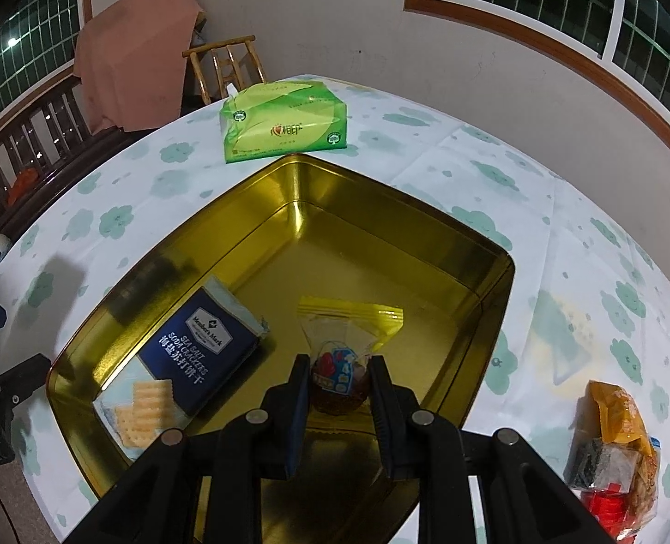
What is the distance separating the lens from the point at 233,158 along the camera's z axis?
10.71 inches

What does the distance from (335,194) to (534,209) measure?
9.34 inches

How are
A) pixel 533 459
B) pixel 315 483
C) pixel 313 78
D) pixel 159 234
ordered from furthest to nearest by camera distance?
pixel 313 78 → pixel 159 234 → pixel 315 483 → pixel 533 459

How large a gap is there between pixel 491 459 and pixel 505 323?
0.464ft

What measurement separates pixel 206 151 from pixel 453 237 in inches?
11.57

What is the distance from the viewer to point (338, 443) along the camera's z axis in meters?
0.13

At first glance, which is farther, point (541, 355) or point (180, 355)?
point (541, 355)

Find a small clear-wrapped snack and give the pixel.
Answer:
(338, 369)

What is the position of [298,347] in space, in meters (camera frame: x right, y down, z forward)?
(-0.021, 0.044, 0.161)

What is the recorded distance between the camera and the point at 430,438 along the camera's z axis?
64mm

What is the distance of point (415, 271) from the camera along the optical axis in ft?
0.64

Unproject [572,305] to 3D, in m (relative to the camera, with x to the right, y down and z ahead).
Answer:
(0.212, 0.026, 0.187)

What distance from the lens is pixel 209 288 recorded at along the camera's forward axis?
16.3 cm

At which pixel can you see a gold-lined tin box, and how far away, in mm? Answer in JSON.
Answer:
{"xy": [477, 250], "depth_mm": 162}

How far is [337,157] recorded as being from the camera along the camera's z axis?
11.30 inches

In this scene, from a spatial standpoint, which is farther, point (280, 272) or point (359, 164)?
point (359, 164)

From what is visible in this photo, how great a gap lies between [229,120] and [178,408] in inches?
10.43

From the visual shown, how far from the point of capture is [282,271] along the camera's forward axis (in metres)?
0.19

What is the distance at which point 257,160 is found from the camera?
281 millimetres
